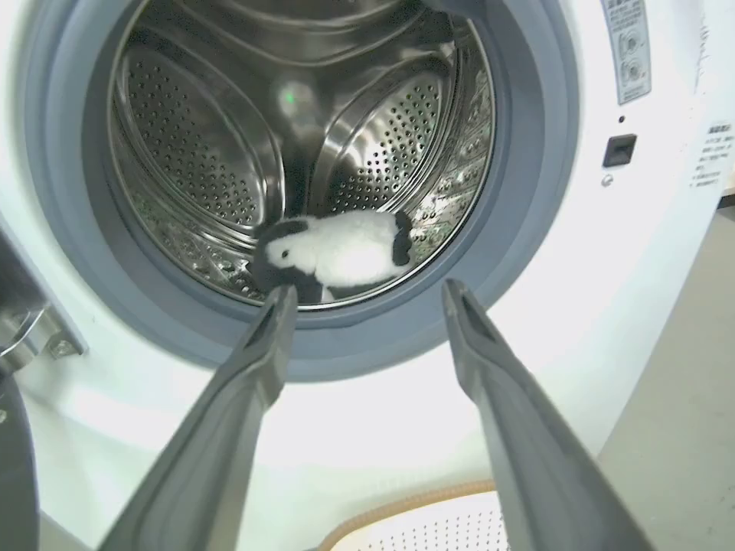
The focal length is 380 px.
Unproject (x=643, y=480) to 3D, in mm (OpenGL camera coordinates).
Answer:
(392, -293, -525)

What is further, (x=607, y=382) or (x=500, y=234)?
(x=607, y=382)

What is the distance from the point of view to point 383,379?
0.346 metres

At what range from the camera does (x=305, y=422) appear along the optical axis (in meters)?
0.352

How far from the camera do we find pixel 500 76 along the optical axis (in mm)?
256

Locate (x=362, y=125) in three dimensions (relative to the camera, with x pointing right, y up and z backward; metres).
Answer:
(-0.009, 0.236, -0.582)

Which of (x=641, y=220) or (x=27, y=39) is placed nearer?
(x=27, y=39)

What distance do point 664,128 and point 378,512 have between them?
0.426 m

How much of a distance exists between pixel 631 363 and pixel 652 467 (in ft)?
0.907

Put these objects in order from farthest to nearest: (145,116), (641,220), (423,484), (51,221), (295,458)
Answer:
(145,116) → (423,484) → (295,458) → (641,220) → (51,221)

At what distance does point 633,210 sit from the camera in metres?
0.290

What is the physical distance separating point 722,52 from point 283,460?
452 mm

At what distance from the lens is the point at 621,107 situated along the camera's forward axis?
24.5 cm

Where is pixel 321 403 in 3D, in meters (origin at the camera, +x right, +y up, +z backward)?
(-0.043, -0.118, -0.345)

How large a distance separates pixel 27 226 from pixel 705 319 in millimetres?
1042

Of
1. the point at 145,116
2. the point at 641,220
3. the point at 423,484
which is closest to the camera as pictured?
the point at 641,220

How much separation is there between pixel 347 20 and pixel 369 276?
338mm

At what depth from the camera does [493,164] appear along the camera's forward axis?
30.7 cm

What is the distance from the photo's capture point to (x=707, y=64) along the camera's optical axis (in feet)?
0.723

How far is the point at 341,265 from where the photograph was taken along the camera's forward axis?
462mm

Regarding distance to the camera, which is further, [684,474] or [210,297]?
[684,474]

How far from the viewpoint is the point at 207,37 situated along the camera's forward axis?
0.476 metres

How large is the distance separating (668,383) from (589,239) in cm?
53.0
